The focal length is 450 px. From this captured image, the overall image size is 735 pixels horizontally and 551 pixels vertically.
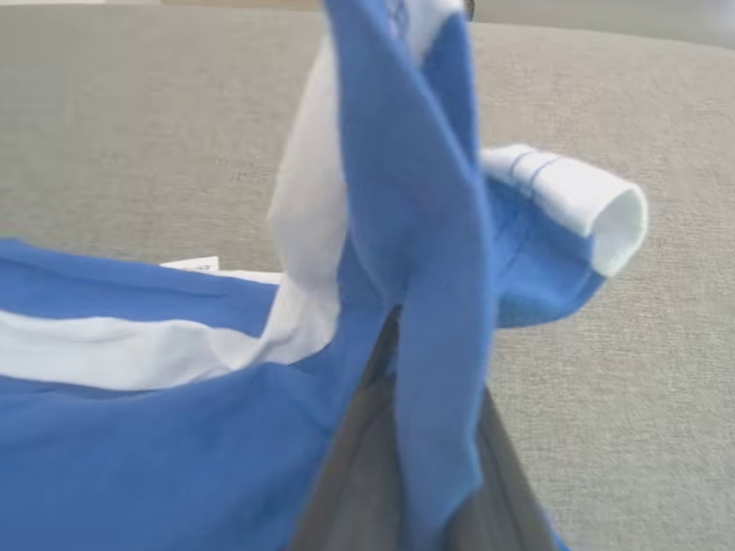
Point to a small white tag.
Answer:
[191,264]

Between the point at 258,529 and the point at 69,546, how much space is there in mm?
60

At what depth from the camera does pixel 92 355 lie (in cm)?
17.4

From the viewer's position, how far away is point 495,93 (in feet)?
0.90

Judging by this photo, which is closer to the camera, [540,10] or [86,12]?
[86,12]

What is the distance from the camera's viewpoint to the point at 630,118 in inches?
10.50

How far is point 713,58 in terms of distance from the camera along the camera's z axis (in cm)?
30.7

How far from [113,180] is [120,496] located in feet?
0.53

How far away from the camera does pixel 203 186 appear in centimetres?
24.1

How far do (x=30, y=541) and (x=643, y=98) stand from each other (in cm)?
37.5

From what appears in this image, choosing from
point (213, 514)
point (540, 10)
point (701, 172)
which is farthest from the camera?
point (540, 10)

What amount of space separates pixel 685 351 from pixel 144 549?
233 mm

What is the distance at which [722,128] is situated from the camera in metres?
0.27

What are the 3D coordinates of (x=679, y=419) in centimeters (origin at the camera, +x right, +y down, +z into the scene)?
(13.7, 6.4, 18.6)

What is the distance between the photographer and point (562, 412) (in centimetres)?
18.7

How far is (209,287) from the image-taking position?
193 mm

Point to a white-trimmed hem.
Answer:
(595,204)

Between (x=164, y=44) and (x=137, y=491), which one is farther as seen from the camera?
(x=164, y=44)

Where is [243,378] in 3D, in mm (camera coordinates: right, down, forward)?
(-45, 38, 169)
